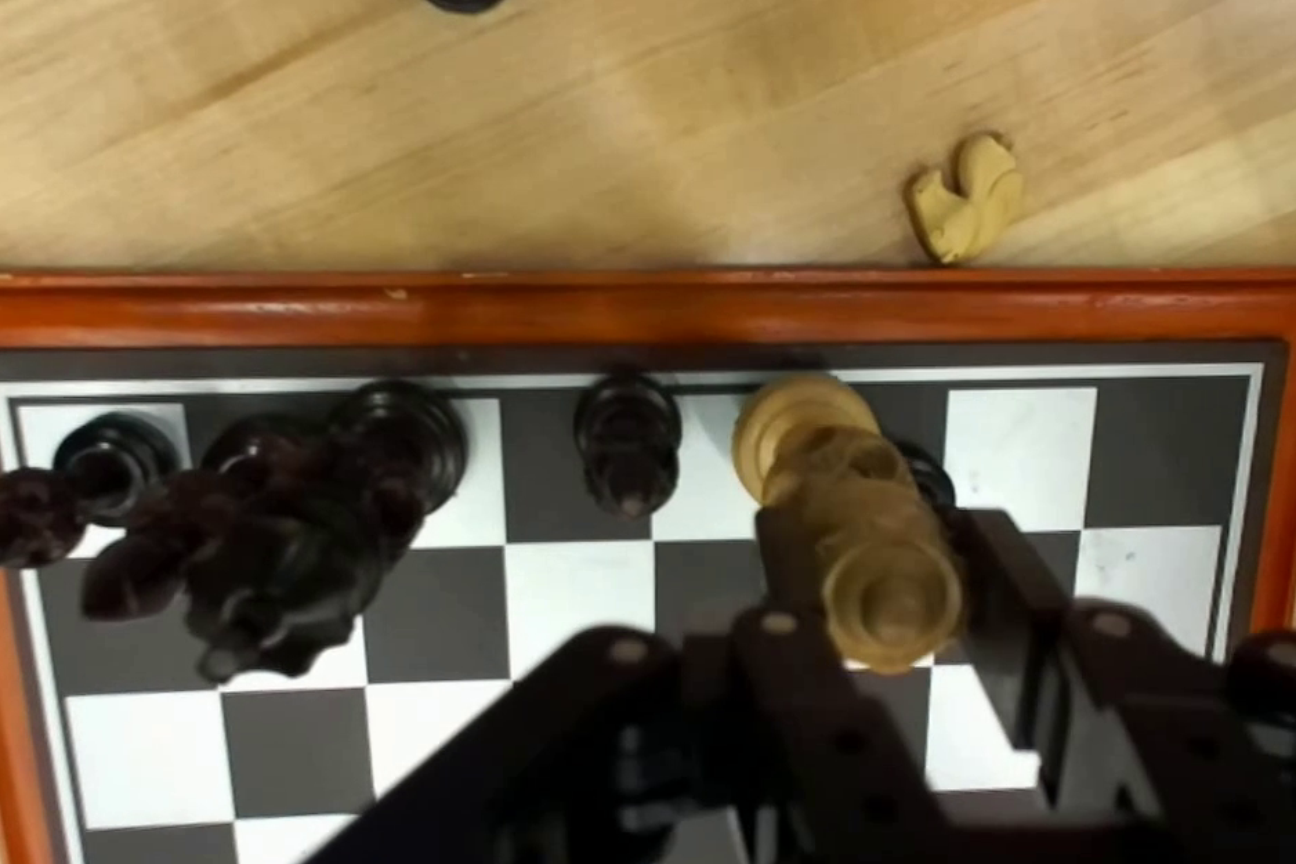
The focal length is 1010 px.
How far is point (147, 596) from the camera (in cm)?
18.5
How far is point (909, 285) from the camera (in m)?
0.267
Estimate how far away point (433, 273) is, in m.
0.267
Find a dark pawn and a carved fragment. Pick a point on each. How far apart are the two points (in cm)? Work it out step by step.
Dark pawn: pixel (627, 445), depth ≈ 21.5 cm
Carved fragment: pixel (969, 198), depth ≈ 26.8 cm
Offset across the image ≈ 10.9 cm
Depth offset = 26.8 - 21.5 = 5.3 cm
Straight-line distance = √(offset across the image² + depth offset²) = √(10.9² + 5.3²) = 12.1 cm
